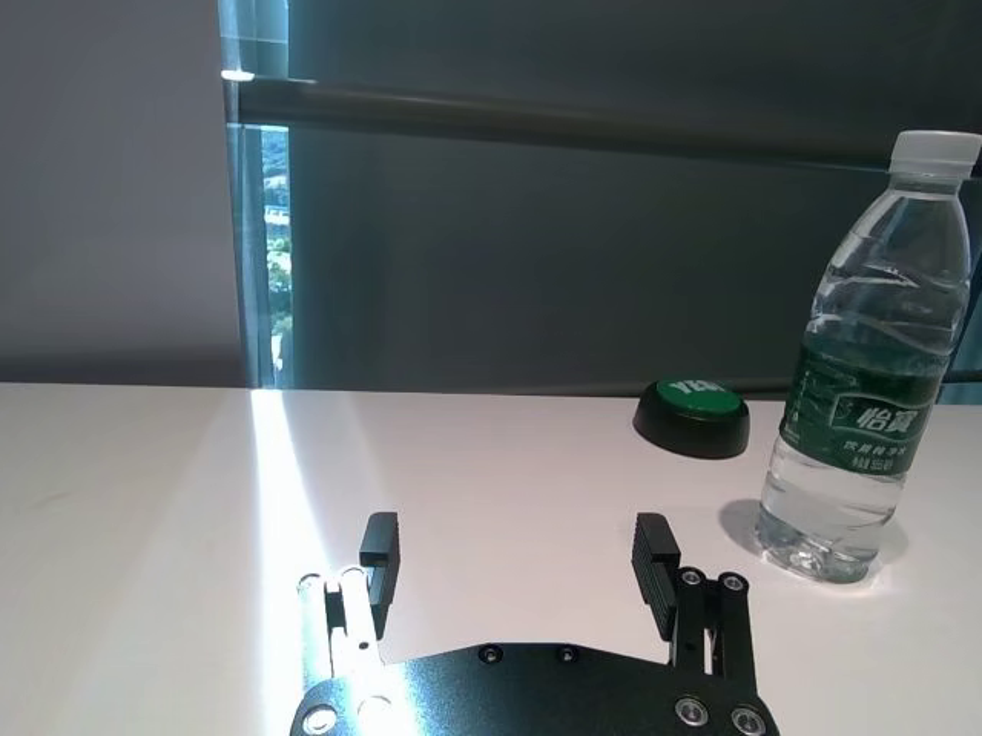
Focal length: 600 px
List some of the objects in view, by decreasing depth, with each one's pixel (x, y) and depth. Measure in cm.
1. dark roller blind: [419, 264]; 95.1 cm
2. green and black button: [700, 419]; 43.6 cm
3. clear plastic water bottle: [889, 307]; 26.9 cm

